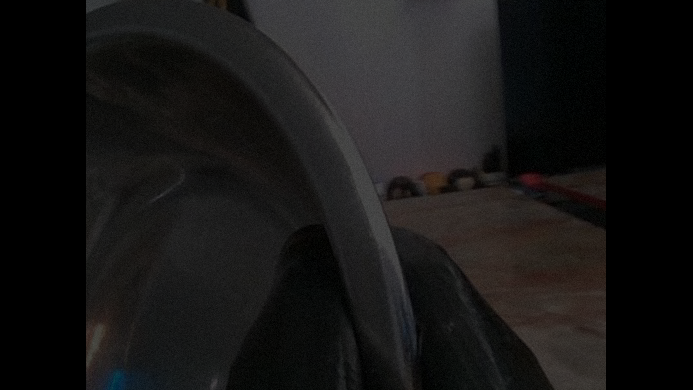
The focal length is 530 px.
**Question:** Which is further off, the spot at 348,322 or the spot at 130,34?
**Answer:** spot at 130,34

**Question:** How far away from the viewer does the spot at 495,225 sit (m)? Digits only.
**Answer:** 0.949

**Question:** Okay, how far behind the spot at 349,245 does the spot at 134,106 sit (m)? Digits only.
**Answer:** 0.056

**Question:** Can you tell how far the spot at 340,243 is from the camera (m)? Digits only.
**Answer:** 0.067

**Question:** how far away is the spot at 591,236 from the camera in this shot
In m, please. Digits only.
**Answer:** 0.835

